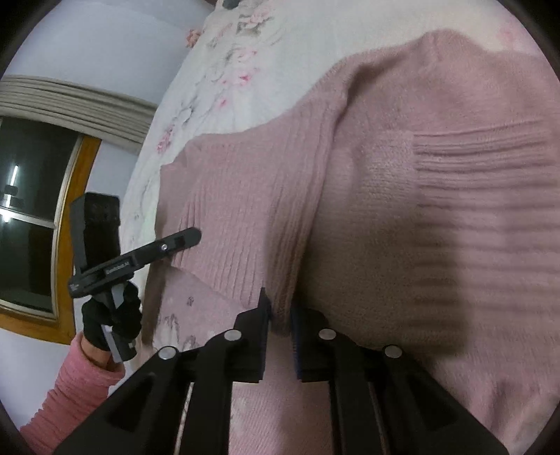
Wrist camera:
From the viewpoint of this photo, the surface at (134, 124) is 37.9 in away.
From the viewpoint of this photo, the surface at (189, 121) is 14.1 in away.
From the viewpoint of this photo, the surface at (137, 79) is 34.3 in away.
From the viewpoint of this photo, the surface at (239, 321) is 3.5 in away.
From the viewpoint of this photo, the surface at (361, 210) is 3.6 in away.
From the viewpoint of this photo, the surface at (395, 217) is 3.1 in away.
